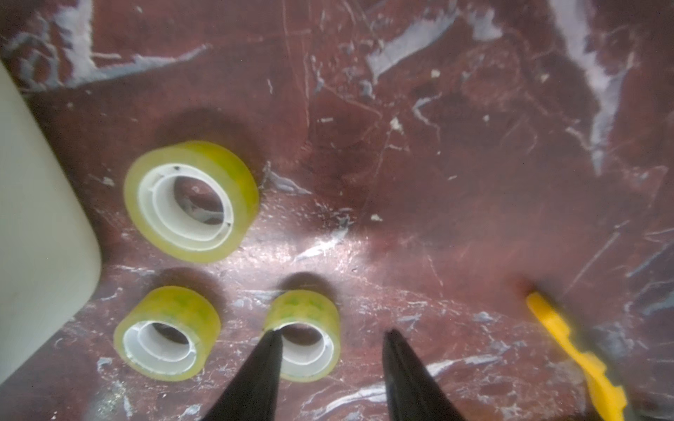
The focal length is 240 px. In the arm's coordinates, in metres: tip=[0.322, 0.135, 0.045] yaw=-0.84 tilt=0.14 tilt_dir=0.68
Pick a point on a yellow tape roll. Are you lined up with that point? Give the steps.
Yellow tape roll: at (169, 360)
Spot straight below the gripper: (332, 286)
Gap right in the image ≈ -0.089 m
Gap up in the image ≈ -0.038 m
Image right, in the arm's axes = (cos(yaw), sin(yaw)) = (cos(-0.84), sin(-0.84)) = (0.667, -0.745)
Image up, in the arm's axes = (-sin(yaw), cos(yaw)) = (0.745, 0.667)
Move = gap right · image right + gap up · image up = -0.089 · (0.667, -0.745) + (-0.038) · (0.745, 0.667) = (-0.088, 0.041) m
New position = tip + move = (0.322, 0.135) + (-0.088, 0.041) = (0.234, 0.176) m
Distance to move = √((-0.088)² + 0.041²) = 0.097 m
Lined up (within 0.02 m)? 0.097 ≥ 0.02, so no
